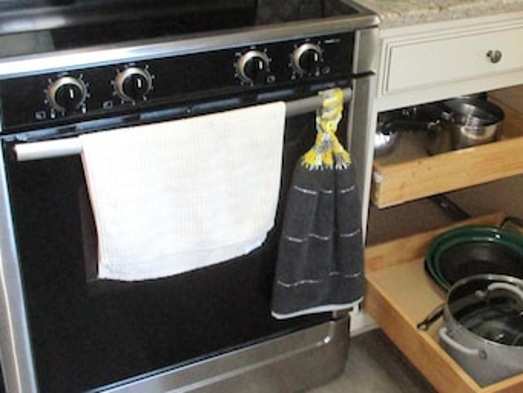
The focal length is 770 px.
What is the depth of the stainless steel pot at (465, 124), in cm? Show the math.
Edges: (427, 137), (503, 121)
Physical size: about 18.2 cm
Apparent size = sqrt((503 - 427)^2 + (137 - 121)^2) = 78 px
Distance from the camera = focal length * physical size / apparent size = 770 * 18.2 / 78 = 179.7 cm
